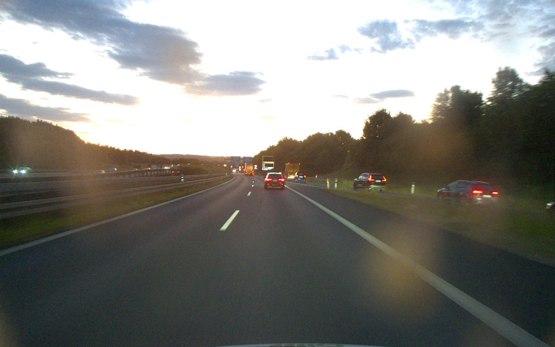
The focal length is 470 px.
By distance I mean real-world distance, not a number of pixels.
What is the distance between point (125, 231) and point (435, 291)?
810cm

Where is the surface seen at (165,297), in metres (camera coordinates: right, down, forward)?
(-1.43, 1.50, 5.76)

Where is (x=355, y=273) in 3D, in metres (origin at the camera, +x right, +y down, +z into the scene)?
(1.12, 1.48, 7.07)

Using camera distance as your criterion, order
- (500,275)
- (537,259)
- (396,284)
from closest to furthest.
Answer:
(396,284), (500,275), (537,259)

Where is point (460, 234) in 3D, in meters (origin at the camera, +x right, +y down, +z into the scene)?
(4.62, 1.58, 12.10)

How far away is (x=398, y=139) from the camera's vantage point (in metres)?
59.8

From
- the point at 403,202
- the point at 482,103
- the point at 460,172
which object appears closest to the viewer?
the point at 403,202

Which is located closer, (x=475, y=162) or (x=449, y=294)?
(x=449, y=294)

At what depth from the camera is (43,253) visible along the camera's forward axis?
8666 millimetres

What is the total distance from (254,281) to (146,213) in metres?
11.0

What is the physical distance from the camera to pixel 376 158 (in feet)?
211

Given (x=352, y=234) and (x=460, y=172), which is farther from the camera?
(x=460, y=172)

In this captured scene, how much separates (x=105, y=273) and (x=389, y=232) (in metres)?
7.35

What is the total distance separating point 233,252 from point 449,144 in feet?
133

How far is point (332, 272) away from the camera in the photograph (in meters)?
7.25

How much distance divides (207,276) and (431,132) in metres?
49.8

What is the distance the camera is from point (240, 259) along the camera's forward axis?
8.21m

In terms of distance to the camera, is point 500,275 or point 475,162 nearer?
point 500,275

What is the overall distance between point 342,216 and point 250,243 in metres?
6.95

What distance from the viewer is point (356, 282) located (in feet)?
21.3

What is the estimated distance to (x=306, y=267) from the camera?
297 inches

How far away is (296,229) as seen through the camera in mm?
12505

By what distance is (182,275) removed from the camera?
22.8 feet
